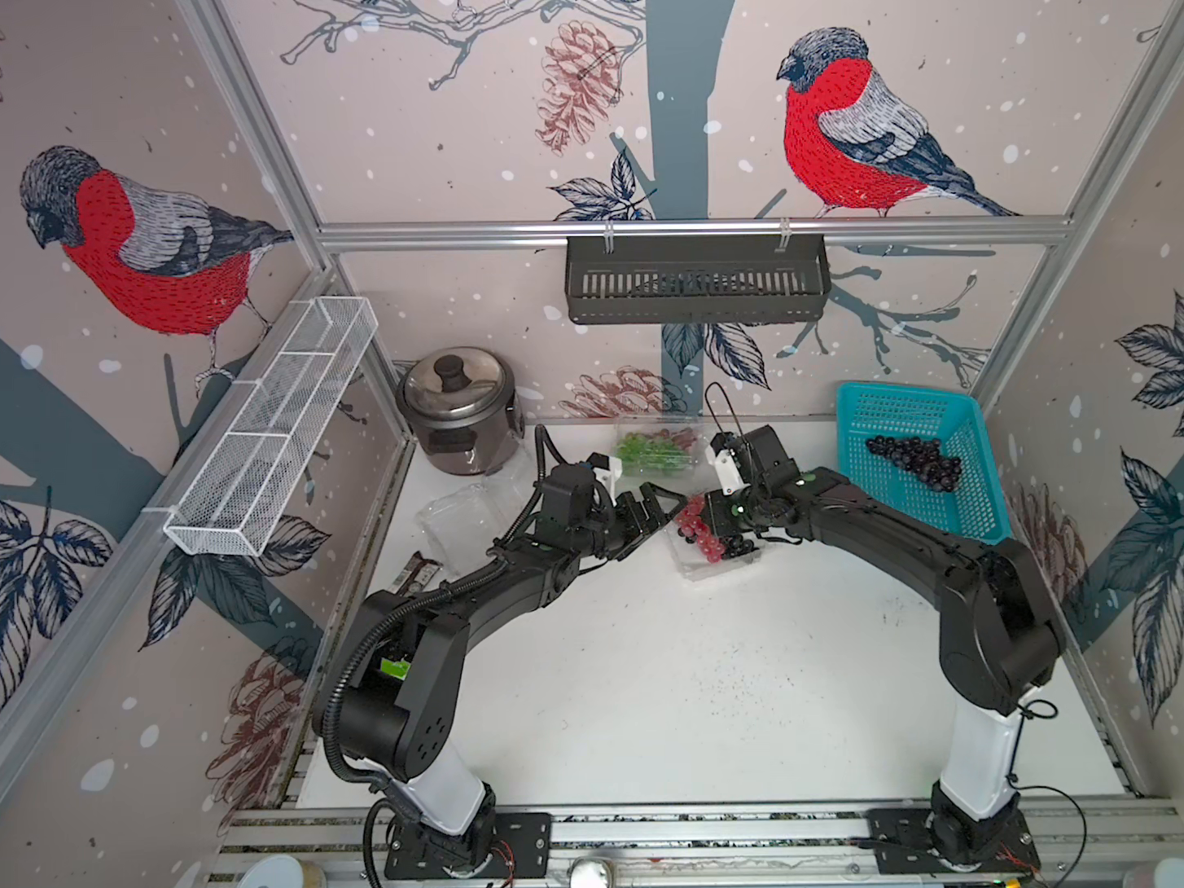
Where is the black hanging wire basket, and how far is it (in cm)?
(637, 283), 108.3 cm
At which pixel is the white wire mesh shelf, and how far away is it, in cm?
(229, 498), 72.1 cm
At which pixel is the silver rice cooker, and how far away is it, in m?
(462, 408), 1.018 m
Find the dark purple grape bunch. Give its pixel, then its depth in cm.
(925, 457), 111.7 cm
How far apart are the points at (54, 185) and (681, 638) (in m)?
0.90
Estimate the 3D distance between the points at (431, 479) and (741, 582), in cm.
61.8
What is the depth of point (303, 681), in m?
0.94
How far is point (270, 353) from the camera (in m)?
0.83
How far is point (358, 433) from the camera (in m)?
1.14
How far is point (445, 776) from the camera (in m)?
0.57
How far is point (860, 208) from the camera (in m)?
0.95
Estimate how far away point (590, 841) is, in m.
0.76
